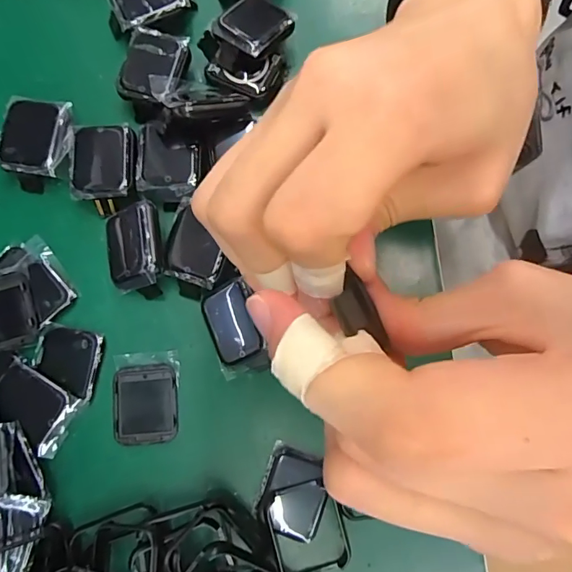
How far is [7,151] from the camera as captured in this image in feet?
0.810

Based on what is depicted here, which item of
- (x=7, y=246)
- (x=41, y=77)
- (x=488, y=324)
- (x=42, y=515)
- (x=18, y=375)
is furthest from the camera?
(x=41, y=77)

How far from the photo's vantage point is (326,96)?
112mm

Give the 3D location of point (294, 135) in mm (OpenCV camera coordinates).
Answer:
(2, -38, 114)

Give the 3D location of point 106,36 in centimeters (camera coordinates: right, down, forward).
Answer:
(-11.4, -15.8, 28.5)

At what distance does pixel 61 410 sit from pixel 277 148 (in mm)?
184

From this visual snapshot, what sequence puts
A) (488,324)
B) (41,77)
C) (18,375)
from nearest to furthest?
1. (488,324)
2. (18,375)
3. (41,77)

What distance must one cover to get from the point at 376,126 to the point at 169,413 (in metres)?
0.185

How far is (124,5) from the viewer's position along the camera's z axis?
26.8 cm

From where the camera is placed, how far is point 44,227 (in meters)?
0.251

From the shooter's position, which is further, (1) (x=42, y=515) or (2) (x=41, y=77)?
(2) (x=41, y=77)

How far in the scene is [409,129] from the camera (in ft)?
0.348

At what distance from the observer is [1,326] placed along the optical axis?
23.5cm

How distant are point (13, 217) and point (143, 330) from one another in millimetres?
102

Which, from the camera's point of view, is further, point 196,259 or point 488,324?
point 196,259

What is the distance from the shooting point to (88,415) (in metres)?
0.235

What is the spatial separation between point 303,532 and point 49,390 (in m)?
0.147

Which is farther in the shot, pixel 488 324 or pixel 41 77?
pixel 41 77

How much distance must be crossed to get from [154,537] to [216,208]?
0.163m

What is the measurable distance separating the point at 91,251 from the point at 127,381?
7.6cm

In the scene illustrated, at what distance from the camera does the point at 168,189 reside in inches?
9.72

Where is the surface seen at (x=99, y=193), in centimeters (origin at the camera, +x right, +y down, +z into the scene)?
(-10.2, -5.0, 24.4)

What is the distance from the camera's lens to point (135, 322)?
0.800ft
